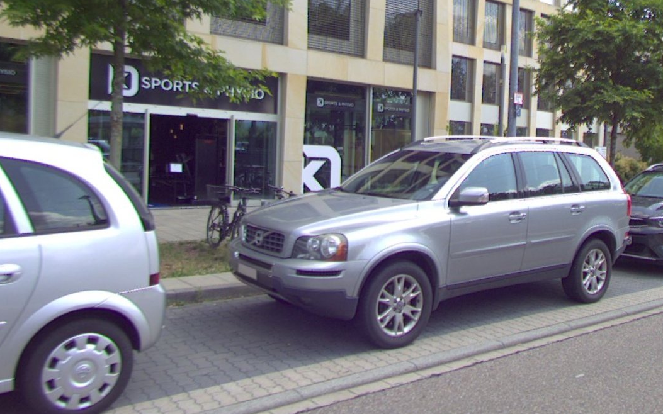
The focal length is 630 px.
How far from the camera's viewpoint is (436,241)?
17.4 feet

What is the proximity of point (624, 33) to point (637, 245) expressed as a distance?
7.45 m

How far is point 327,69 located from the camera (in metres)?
17.7

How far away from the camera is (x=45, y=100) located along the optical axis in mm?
14223

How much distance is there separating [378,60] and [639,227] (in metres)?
11.7

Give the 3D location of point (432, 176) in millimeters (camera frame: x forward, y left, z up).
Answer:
(7338, -1215, 350)

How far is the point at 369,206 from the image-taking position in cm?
528

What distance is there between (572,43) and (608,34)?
947mm

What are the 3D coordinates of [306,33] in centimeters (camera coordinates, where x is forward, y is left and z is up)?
(1723, 66, 462)

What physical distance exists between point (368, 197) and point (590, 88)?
1127 cm

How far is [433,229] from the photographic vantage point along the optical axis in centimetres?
528

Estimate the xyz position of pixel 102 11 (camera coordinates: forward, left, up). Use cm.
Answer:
(811, 285, 238)

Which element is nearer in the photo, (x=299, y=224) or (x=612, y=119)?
(x=299, y=224)

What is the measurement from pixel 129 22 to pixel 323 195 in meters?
4.43

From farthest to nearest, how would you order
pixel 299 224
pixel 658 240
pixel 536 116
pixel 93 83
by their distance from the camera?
pixel 536 116 > pixel 93 83 > pixel 658 240 > pixel 299 224

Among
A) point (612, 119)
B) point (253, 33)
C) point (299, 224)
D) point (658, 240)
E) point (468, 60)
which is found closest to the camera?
point (299, 224)

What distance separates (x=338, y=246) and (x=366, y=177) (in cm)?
192

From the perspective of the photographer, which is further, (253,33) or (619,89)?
(253,33)

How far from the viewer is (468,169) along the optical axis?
5.73 m

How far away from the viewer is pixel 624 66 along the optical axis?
51.3 ft

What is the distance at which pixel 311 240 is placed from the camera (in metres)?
5.07

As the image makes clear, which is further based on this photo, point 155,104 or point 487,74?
point 487,74

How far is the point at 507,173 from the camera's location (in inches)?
246
